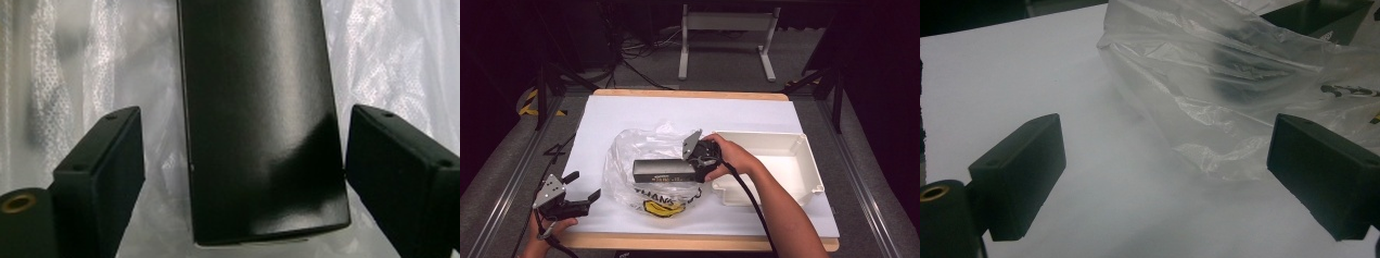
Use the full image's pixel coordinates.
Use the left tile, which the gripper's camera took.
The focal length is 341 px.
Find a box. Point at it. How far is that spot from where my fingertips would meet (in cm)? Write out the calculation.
Where the fingertips would meet: pixel (243, 124), depth ≈ 11.2 cm
Box: pixel (254, 74), depth ≈ 10.4 cm
Forward = object depth - fingertip depth = 10.4 - 11.2 = -0.8 cm
Right of the fingertips ≈ 0.3 cm
Down from the fingertips ≈ -1.6 cm
Distance = √(forward² + right² + down²) = √((-0.8)² + 0.3² + (-1.6)²) = 1.8 cm
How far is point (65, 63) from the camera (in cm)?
13.2
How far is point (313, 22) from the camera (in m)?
0.109
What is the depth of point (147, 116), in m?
0.144
